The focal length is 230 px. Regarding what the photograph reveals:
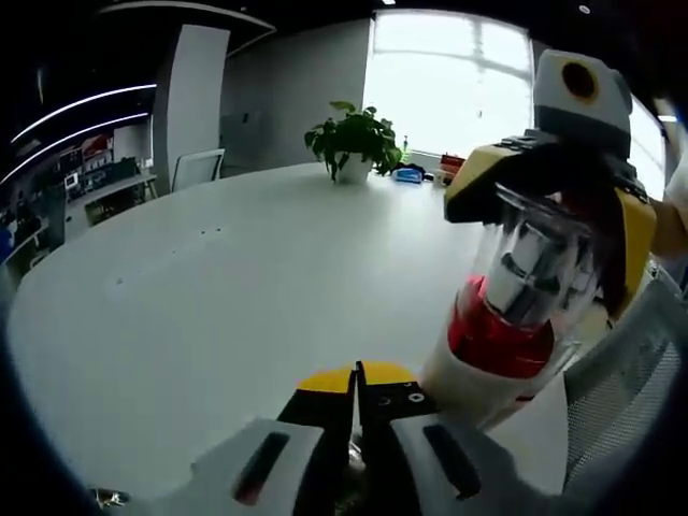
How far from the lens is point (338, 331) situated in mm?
214

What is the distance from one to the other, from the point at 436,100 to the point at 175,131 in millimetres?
2752

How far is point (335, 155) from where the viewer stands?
78.7 cm

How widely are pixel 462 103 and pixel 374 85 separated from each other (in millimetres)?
945

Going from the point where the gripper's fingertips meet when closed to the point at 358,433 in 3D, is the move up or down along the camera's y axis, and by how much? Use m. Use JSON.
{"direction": "down", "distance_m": 0.071}

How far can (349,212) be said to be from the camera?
540mm

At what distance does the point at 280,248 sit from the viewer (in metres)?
0.353

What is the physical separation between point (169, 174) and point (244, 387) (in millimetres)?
2667

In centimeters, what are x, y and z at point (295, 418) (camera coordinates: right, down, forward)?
(-1.8, 5.5, 6.2)

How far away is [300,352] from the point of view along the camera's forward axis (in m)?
0.188

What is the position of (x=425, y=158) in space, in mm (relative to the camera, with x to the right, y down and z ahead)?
(766, -996, 2049)

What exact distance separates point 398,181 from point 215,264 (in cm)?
96.0

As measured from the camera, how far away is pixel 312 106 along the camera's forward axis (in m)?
2.226

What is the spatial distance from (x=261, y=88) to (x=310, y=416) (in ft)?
11.305

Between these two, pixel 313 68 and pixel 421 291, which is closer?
pixel 421 291

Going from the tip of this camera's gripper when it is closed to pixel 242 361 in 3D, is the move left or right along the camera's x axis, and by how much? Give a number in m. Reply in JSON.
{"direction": "left", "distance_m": 0.090}

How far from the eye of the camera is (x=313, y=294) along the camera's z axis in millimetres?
262

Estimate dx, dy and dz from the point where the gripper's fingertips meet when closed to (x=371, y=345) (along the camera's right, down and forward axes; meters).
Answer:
(0.023, 0.032, 0.077)

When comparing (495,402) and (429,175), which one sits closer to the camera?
(495,402)

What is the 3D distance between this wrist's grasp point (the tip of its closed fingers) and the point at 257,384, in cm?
9.2

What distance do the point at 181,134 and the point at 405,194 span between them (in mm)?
2499

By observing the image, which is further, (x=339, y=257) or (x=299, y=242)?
(x=299, y=242)

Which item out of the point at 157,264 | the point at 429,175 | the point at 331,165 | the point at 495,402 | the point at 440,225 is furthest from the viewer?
the point at 429,175

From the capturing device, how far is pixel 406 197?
0.754 meters

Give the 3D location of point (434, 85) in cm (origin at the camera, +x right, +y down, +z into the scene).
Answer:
(86.1, -172.7, 167.8)

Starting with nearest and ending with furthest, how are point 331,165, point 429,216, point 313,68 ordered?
point 429,216 → point 331,165 → point 313,68

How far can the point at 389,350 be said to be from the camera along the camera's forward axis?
0.645 ft
